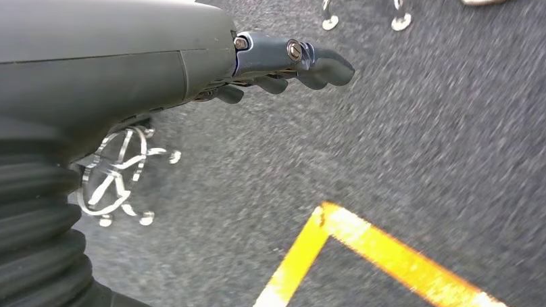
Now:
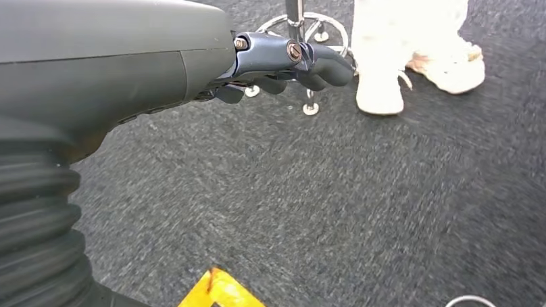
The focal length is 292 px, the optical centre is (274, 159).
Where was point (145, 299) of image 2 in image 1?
[264, 237]
